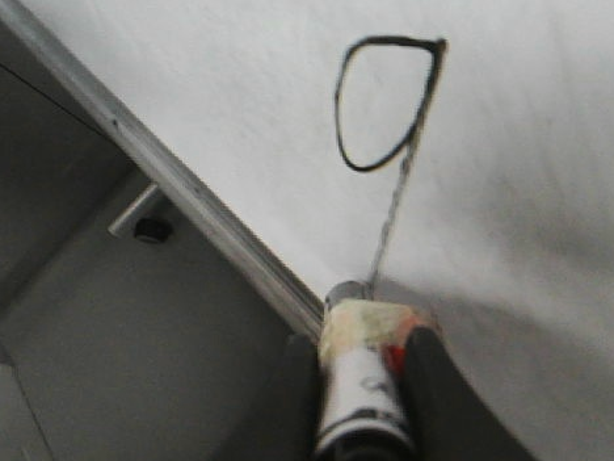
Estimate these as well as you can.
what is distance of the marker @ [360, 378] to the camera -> around 9.6 cm
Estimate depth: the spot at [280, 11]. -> around 20.6 cm
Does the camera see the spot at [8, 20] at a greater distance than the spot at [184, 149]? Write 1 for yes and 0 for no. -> 1
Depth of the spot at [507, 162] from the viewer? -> around 16.3 cm
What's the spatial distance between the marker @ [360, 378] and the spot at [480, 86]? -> around 9.5 cm
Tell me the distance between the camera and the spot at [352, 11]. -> around 18.4 cm
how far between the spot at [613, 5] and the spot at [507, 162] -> around 4.6 cm
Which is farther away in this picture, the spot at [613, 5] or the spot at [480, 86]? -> the spot at [480, 86]
